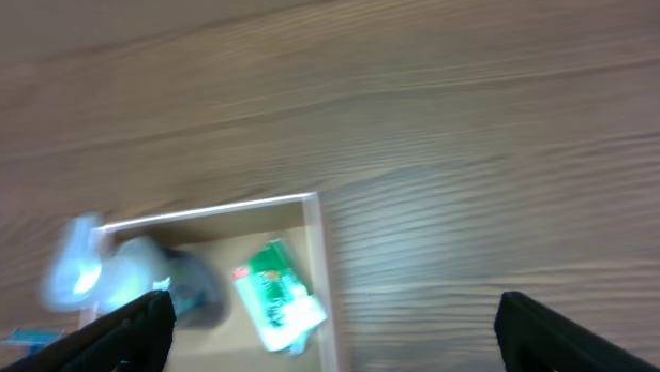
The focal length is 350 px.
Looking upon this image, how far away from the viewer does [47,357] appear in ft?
0.198

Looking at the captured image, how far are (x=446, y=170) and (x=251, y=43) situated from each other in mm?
301

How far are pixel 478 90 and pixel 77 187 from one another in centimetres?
49.5

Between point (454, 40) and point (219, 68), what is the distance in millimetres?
299

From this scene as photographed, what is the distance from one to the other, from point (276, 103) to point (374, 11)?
0.176 meters

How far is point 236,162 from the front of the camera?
40.6cm

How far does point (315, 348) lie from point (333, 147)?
0.686 feet

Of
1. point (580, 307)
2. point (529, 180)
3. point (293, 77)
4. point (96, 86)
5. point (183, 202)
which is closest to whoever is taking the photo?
point (580, 307)

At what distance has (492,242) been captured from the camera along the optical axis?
337mm

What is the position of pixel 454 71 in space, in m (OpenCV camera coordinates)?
(0.145, -0.133, 0.401)

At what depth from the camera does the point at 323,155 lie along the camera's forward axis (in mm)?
392

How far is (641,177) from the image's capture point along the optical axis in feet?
1.100

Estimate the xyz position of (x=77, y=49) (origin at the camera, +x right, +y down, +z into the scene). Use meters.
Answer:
(-0.366, -0.197, 0.497)

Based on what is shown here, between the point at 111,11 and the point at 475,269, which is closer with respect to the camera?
the point at 475,269

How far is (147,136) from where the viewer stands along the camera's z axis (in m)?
0.437

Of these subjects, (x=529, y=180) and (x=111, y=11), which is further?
(x=111, y=11)

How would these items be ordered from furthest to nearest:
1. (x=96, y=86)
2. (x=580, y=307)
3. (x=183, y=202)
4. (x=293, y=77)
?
(x=96, y=86) → (x=293, y=77) → (x=183, y=202) → (x=580, y=307)

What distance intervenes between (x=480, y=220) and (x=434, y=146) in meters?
0.091

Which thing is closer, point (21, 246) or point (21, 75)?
point (21, 246)

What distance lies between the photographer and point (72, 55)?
502 millimetres

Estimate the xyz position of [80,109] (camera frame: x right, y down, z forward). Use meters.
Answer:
(-0.339, -0.104, 0.467)

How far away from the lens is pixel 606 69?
0.375m

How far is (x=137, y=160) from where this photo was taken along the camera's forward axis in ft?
1.403
